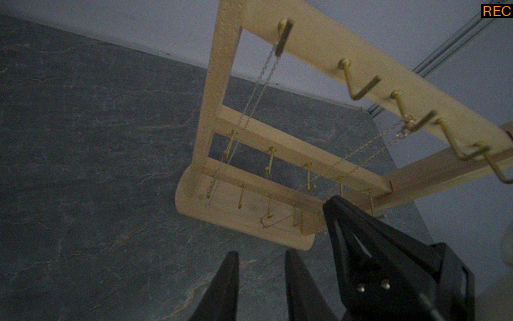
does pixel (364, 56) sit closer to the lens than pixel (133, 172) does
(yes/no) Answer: yes
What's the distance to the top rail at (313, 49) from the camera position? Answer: around 9.7 cm
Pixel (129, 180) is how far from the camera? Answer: around 27.3 cm
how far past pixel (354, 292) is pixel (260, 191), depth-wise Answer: around 12.0 cm
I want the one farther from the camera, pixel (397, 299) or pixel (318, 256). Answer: pixel (318, 256)
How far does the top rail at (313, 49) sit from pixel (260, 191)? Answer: around 18.4 cm
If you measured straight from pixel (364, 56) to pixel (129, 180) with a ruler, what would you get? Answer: around 31.9 cm
